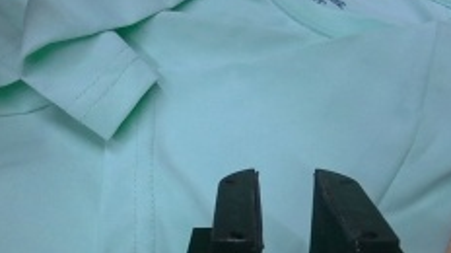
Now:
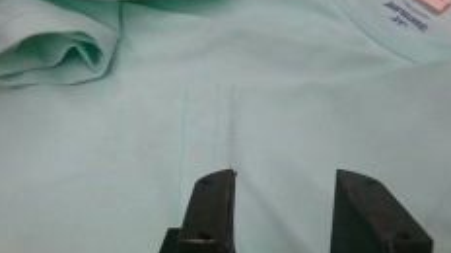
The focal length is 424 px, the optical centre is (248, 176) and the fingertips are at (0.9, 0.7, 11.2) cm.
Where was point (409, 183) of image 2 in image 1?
[325, 154]
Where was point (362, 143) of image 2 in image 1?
[285, 118]
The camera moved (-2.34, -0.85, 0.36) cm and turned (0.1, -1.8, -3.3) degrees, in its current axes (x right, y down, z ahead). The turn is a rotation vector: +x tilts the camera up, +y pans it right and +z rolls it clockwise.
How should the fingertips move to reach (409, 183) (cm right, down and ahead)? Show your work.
Same point in image 1: (325, 154)
Lens distortion: small
Without the rotation = (325, 154) rotated by (-0.1, 1.8, 3.3) degrees = (340, 159)
Shift in x = 340 − 409 = -69 px
Pixels from centre = 340 − 248 = 92 px
Depth = (focal length × move right − pixels from centre × move ahead) ÷ shift = (424 × (-2.34) − 92 × 0.36) ÷ (-69) = (-992.16 − 33.12) ÷ (-69) = -1025.28 ÷ (-69) = 14.9 cm
Right of the camera = (x − centre x) × depth ÷ focal length = (409 − 248) × 14.9 ÷ 424 = 5.7 cm
Down from the camera = (y − centre y) × depth ÷ focal length = (183 − 176) × 14.9 ÷ 424 = 0.2 cm
From the fingertips = (right, down, depth) − fingertips = (5.7, 0.2, 14.9) − (0.9, 0.7, 11.2) = (4.8, -0.5, 3.7) cm
Would the fingertips close on that exact spot? no
